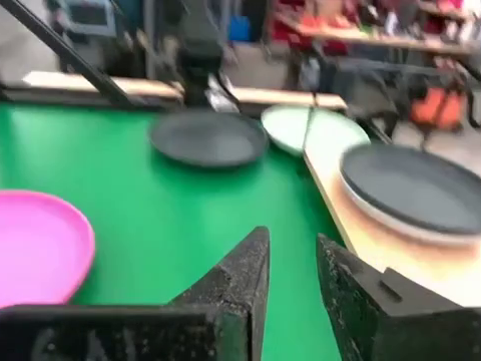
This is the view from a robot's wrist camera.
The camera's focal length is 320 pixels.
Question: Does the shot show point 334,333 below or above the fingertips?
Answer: Below

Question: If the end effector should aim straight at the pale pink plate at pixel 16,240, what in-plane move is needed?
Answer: Left: 24.4cm, down: 10.6cm

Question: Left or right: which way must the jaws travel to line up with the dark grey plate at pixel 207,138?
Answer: Left

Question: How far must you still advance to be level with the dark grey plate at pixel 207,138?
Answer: 42.3cm

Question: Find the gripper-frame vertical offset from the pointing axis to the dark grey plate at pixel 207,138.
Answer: Down: 6.5cm

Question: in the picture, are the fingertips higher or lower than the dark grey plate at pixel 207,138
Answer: Lower

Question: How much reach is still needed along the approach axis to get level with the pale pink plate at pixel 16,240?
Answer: 17.4cm

